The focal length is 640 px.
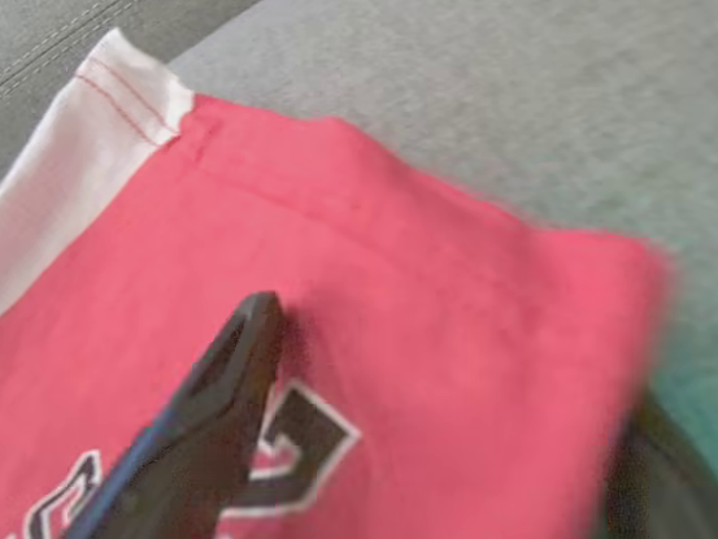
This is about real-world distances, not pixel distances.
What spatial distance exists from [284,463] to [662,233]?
0.067 m

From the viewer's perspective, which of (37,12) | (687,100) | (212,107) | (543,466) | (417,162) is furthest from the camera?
(37,12)

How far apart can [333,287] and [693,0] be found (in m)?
0.086

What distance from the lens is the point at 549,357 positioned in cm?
8.5

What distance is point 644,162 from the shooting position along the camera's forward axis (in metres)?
0.103

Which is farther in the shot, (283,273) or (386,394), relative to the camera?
(283,273)

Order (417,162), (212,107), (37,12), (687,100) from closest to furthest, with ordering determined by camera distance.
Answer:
(687,100), (417,162), (212,107), (37,12)

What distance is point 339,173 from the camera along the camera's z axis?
0.116m

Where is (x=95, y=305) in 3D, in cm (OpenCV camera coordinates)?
(-5.5, 0.8, 13.9)

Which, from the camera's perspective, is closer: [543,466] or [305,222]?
[543,466]

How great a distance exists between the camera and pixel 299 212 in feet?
0.394

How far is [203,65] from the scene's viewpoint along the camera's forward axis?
0.190m

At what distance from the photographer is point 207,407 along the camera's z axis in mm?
85

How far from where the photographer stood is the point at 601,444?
2.98 inches

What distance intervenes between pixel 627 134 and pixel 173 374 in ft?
0.297

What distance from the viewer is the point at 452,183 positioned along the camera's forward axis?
0.119 metres

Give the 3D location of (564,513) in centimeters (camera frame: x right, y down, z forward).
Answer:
(2.4, 2.8, 7.4)

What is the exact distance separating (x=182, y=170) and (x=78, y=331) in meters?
0.041

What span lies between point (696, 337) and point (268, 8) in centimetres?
15.6

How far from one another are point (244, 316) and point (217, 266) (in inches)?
1.11

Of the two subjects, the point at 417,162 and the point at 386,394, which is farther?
the point at 417,162

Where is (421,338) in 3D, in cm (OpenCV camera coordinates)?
(0.9, 1.0, 9.4)

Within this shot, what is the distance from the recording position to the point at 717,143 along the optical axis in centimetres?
9.9
